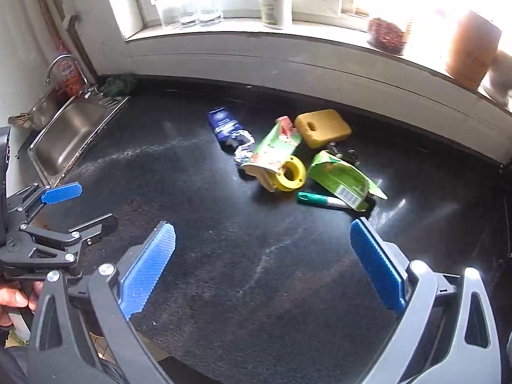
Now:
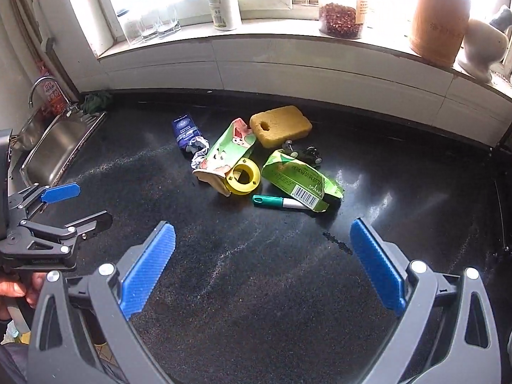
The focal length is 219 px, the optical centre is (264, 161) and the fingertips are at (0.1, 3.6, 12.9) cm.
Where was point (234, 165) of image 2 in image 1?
[283, 162]
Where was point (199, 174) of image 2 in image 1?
[247, 167]
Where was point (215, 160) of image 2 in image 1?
[267, 155]
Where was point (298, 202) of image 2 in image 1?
[341, 201]
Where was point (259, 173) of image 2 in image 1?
[305, 172]
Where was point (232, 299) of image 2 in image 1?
[276, 294]
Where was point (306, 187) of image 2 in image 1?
[350, 188]
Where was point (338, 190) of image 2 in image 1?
[382, 192]
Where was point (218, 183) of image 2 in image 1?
[264, 178]
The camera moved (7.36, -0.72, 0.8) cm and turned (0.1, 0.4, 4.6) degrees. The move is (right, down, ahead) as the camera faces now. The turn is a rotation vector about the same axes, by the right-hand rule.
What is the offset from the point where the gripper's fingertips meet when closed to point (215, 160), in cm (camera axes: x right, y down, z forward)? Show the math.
In image 1: (267, 155)
Lens distortion: small
With the camera's turn undone = (267, 155) rotated by (-0.1, -0.4, -4.6) degrees = (265, 155)
Disparity in x = 265 − 215 = 50 px
Pixels from centre = 265 − 264 = 1 px
Depth = (focal length × move right − pixels from centre × move ahead) / disparity = (219 × 7.36 − 1 × 0.8) / 50 = (1611.84 − 0.8) / 50 = 1611.04 / 50 = 32.2 cm
Right of the camera = (x − centre x) × depth / focal length = (215 − 264) × 32.2 / 219 = -7.2 cm
Down from the camera = (y − centre y) × depth / focal length = (160 − 161) × 32.2 / 219 = -0.1 cm
From the fingertips = (right, down, depth) − fingertips = (-7.2, -0.1, 32.2) − (0.1, 3.6, 12.9) = (-7.3, -3.7, 19.3) cm
Would closing now pinch that exact spot? no
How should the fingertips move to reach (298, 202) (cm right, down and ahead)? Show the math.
In image 1: (341, 201)
Lens distortion: too large to triangulate
Depth by eye ≈ 31.8 cm
Right of the camera = (x − centre x) × depth / focal length = (298 − 264) × 31.8 / 219 = 4.9 cm
Down from the camera = (y − centre y) × depth / focal length = (202 − 161) × 31.8 / 219 = 6.0 cm
From the fingertips = (right, down, depth) − fingertips = (4.9, 6.0, 31.8) − (0.1, 3.6, 12.9) = (4.8, 2.4, 18.9) cm
Would closing now pinch that exact spot? no
